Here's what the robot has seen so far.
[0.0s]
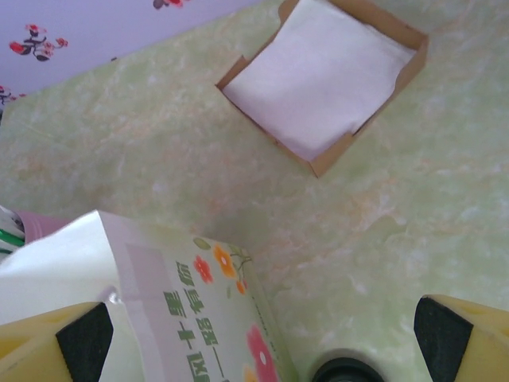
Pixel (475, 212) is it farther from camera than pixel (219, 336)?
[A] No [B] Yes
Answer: [B] Yes
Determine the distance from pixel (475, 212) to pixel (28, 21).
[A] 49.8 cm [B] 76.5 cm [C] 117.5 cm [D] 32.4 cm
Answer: [B] 76.5 cm
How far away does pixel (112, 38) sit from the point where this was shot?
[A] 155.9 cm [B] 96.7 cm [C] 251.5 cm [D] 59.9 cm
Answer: [D] 59.9 cm
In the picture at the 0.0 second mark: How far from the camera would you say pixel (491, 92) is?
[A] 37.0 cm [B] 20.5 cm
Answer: [A] 37.0 cm
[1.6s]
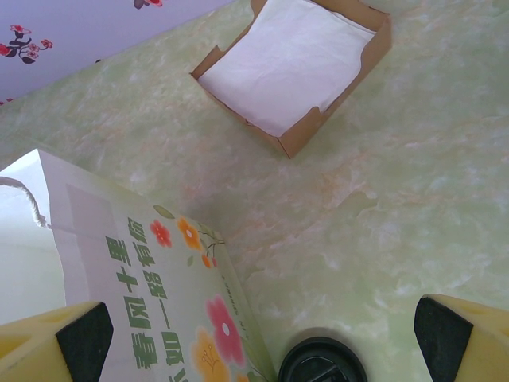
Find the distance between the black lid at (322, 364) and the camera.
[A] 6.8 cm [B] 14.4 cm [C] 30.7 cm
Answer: [C] 30.7 cm
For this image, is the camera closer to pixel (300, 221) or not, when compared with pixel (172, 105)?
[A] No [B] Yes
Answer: [B] Yes
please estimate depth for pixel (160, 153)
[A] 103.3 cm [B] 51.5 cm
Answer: [B] 51.5 cm
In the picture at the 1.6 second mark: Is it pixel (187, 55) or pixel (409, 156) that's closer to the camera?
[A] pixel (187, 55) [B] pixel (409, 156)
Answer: [B] pixel (409, 156)
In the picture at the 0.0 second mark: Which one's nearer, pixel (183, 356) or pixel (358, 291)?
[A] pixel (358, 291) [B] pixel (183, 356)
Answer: [B] pixel (183, 356)
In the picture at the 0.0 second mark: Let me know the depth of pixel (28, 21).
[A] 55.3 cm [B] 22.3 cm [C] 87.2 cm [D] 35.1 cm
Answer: [A] 55.3 cm
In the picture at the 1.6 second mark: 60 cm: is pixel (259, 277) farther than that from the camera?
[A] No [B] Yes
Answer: [A] No
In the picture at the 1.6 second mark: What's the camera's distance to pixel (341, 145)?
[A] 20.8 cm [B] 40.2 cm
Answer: [B] 40.2 cm
